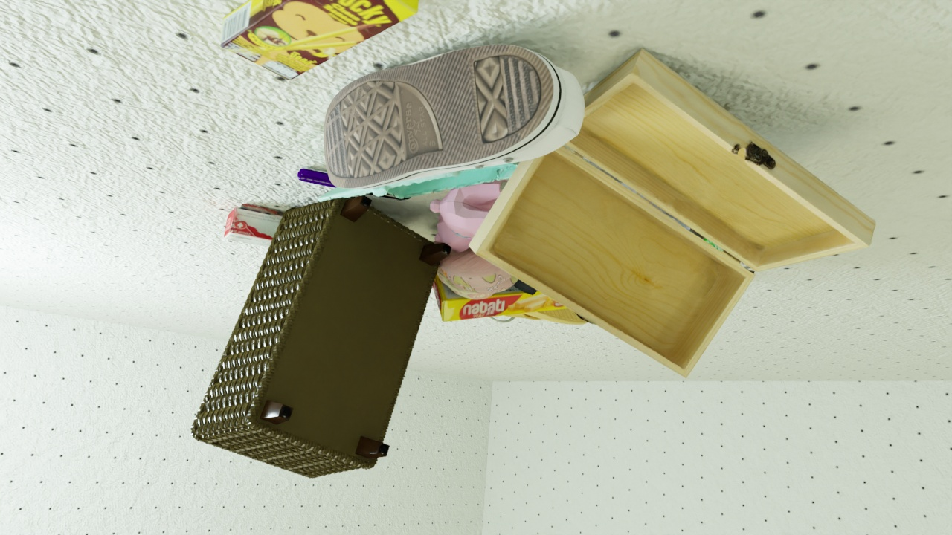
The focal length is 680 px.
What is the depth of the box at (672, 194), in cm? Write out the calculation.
Edge pixels: (615, 69), (859, 248)
Actual size parallel to the image plane ≈ 27.0 cm
Size in the image = √((859 − 615)² + (248 − 69)²) = 303 px
Depth = focal length × actual size ÷ size in the image = 680 × 27.0 ÷ 303 = 60.6 cm
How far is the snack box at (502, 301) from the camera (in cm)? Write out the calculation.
Edge pixels: (437, 305), (563, 305)
Actual size parallel to the image plane ≈ 18.0 cm
Size in the image = 563 − 437 = 126 px
Depth = focal length × actual size ÷ size in the image = 680 × 18.0 ÷ 126 = 97.1 cm
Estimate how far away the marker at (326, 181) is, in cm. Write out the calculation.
Edge pixels: (297, 175), (408, 198)
Actual size parallel to the image plane ≈ 13.2 cm
Size in the image = √((408 − 297)² + (198 − 175)²) = 113 px
Depth = focal length × actual size ÷ size in the image = 680 × 13.2 ÷ 113 = 79.4 cm
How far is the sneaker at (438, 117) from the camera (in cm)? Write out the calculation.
Edge pixels: (323, 135), (581, 89)
Actual size parallel to the image plane ≈ 21.4 cm
Size in the image = √((581 − 323)² + (135 − 89)²) = 262 px
Depth = focal length × actual size ÷ size in the image = 680 × 21.4 ÷ 262 = 55.5 cm
